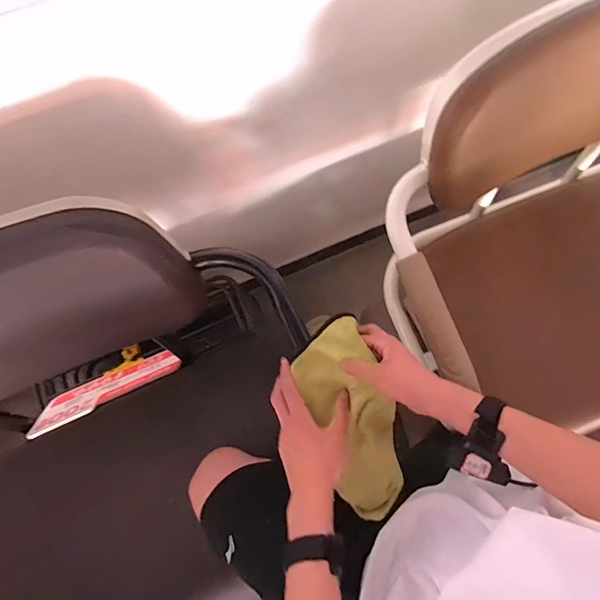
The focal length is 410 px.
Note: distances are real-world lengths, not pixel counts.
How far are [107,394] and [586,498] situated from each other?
87.9cm

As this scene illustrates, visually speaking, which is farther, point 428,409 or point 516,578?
point 428,409

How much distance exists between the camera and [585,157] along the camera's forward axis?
862mm

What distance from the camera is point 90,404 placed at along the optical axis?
0.93 m

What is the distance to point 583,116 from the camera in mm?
708

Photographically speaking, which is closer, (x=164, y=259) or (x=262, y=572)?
(x=164, y=259)

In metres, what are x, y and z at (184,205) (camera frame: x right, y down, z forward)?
(-0.279, -0.238, 1.043)

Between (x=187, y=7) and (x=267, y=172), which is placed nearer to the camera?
(x=267, y=172)

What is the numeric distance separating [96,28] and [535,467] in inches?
54.81

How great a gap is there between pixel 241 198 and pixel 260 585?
0.85 meters

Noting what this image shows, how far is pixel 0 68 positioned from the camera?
3.756 feet

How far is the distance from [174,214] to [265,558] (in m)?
0.76

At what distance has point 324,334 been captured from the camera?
1.811ft

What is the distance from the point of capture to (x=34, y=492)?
3.482 ft

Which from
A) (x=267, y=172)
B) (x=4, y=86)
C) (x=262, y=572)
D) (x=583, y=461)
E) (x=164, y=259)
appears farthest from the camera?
(x=4, y=86)

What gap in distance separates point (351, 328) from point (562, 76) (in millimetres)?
606

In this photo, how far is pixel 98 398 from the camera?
930mm

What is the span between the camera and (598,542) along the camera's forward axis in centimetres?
29.6

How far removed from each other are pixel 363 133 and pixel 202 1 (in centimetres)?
79.1

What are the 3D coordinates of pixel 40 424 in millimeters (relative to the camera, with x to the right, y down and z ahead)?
(-519, 250, 924)

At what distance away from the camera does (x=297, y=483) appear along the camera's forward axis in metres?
0.51

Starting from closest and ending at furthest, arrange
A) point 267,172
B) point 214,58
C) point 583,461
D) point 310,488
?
point 583,461, point 310,488, point 267,172, point 214,58

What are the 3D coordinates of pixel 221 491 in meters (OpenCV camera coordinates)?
(-0.118, 0.298, 0.678)
